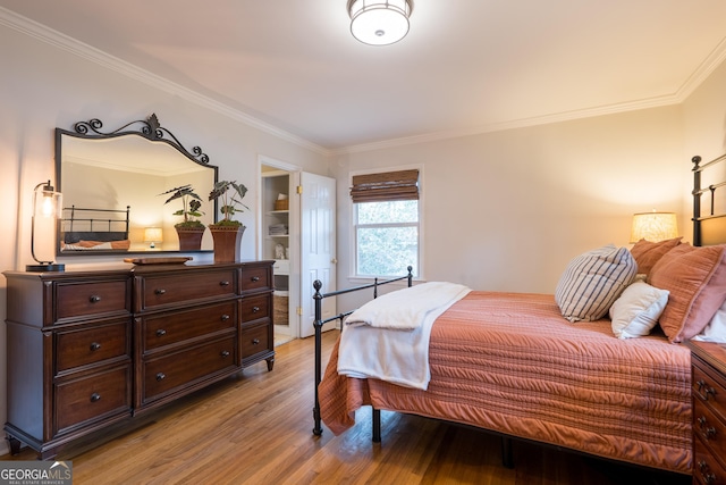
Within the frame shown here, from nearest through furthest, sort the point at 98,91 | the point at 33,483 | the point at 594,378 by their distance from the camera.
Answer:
1. the point at 594,378
2. the point at 33,483
3. the point at 98,91

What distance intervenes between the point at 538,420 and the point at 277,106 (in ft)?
10.1

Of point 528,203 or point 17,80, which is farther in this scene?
point 528,203

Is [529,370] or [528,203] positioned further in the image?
[528,203]

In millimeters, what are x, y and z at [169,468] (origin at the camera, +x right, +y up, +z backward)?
(-975, -1138, -1771)

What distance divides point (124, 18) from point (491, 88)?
2581 millimetres

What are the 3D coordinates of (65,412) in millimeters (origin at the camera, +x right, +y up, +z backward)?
(-1498, -856, -1768)

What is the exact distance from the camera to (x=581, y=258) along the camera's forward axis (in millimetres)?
2123

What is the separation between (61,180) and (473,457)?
286 cm

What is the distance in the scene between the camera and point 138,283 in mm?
2068

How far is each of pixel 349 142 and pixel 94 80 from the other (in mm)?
2654

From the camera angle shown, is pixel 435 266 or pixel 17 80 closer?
pixel 17 80

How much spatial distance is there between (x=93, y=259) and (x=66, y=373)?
82cm

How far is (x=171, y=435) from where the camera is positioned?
2.08m

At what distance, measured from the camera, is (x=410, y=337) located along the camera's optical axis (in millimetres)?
1745

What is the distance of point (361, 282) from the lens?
454 centimetres

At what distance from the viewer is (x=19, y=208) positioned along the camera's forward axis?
78.6 inches

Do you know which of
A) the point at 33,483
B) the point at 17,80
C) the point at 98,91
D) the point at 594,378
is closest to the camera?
the point at 594,378

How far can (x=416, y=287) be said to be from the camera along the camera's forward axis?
2.65m

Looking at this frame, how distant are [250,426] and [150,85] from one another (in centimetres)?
251

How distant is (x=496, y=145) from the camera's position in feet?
12.5

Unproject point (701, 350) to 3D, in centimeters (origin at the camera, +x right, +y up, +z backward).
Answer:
(108, -34, -112)

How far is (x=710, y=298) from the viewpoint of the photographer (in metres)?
1.42
